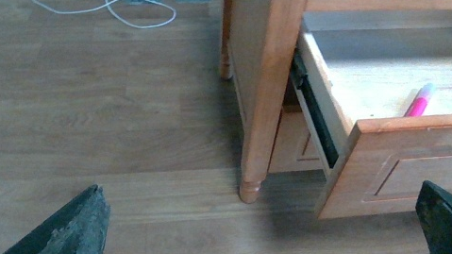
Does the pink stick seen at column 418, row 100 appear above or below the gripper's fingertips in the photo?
above
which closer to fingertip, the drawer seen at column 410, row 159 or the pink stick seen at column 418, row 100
drawer
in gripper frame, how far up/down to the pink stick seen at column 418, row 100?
down by 5.4 inches
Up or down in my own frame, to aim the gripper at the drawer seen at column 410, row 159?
down
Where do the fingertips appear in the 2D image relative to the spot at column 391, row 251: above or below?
above
